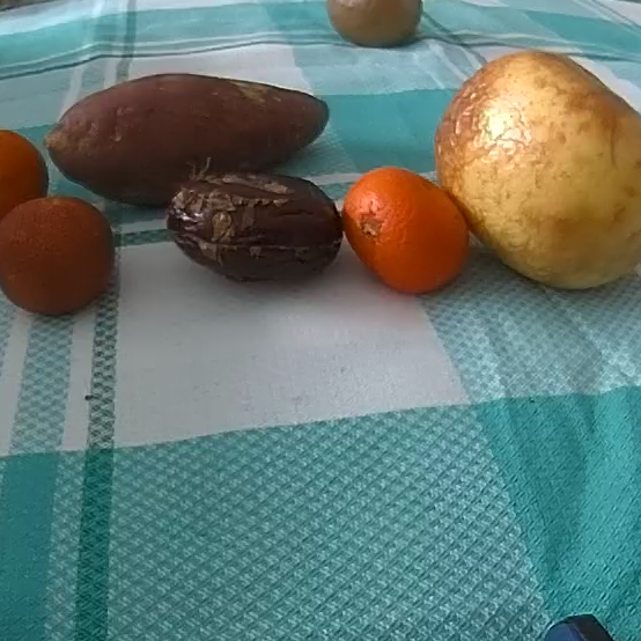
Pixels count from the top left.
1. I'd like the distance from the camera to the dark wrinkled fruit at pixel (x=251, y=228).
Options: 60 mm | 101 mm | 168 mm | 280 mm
168 mm
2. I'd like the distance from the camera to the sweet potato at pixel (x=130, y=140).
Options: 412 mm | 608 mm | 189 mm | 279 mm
189 mm
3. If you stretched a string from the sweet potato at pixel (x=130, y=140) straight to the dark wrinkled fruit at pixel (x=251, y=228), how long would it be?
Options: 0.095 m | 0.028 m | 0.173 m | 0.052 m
0.052 m
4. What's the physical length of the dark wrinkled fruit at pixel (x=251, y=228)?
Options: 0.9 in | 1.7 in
1.7 in
